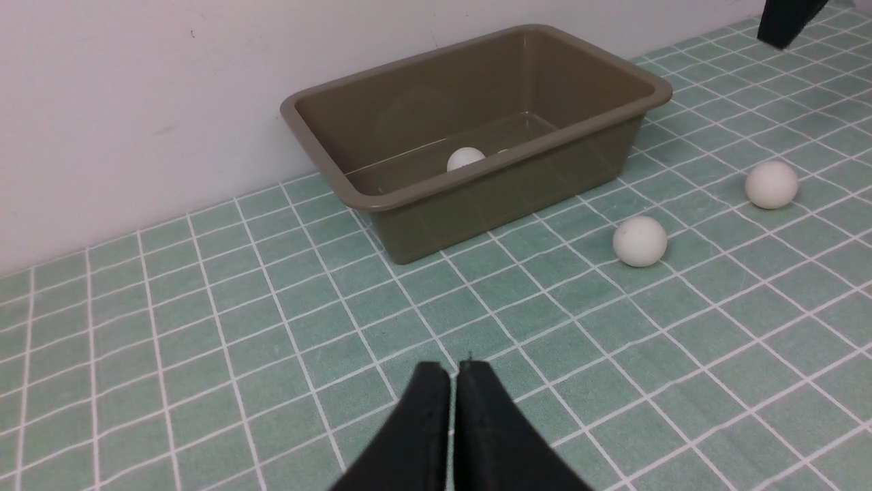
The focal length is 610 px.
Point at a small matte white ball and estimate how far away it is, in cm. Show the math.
Position in the image: (640, 239)
Opposite edges: (621, 260), (659, 223)
Span in the image = √((659 − 621)² + (260 − 223)²) = 53 px
Real span ≈ 4.1 cm
Depth = focal length × real span / span in the image = 610 × 4.1 / 53 = 47.2 cm
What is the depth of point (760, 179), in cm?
52.1
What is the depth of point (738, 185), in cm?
56.7
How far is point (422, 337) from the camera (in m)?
0.47
